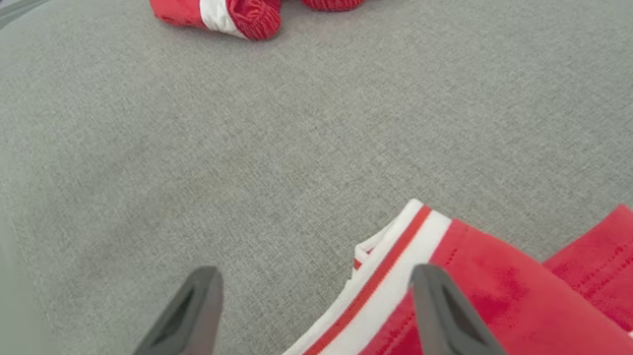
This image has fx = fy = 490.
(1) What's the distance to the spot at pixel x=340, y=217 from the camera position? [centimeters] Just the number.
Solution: 24
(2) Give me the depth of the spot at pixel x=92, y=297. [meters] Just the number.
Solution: 0.24
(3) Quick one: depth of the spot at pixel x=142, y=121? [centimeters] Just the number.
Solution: 31
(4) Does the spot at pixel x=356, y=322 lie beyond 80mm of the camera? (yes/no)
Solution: yes
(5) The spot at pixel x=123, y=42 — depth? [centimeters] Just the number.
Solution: 37
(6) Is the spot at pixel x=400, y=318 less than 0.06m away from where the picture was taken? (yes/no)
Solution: no
